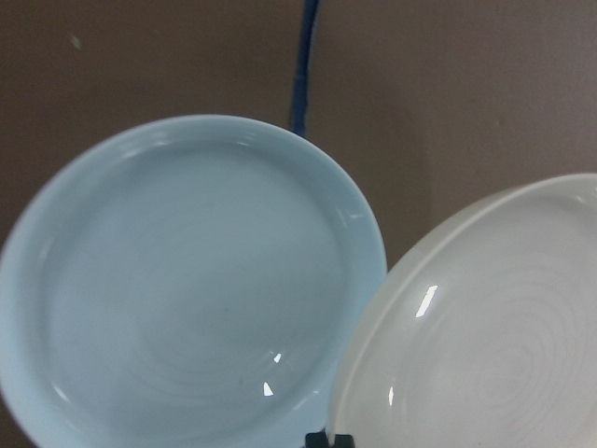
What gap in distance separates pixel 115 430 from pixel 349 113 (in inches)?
7.96

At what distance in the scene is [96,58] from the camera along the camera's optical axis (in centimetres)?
18.1

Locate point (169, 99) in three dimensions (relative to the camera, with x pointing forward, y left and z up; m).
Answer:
(0.197, 0.058, 0.060)

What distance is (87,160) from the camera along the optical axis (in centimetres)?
18.3

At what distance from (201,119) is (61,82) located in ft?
0.19

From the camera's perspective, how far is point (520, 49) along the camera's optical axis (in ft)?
0.90

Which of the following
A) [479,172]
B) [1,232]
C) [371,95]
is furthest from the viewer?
[479,172]

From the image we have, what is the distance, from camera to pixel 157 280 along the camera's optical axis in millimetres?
211

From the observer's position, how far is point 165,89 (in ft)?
0.64

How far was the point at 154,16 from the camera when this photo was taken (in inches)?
7.32

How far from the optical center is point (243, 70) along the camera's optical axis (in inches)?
8.15

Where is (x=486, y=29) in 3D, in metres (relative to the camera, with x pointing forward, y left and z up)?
(0.259, -0.111, 0.120)

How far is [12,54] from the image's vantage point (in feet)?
0.55

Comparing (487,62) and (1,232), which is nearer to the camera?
(1,232)

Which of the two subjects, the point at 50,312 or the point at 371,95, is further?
the point at 371,95

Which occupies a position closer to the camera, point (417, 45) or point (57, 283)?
point (57, 283)

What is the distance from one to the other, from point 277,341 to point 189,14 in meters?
0.17

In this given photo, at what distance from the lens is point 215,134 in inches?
7.83

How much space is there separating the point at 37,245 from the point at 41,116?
54 mm

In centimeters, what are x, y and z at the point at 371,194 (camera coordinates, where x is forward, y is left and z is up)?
(25.3, -4.2, 2.2)

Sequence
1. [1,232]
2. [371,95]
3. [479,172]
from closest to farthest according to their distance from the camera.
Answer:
[1,232], [371,95], [479,172]

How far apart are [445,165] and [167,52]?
6.78 inches

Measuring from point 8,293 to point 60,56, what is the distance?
0.10m
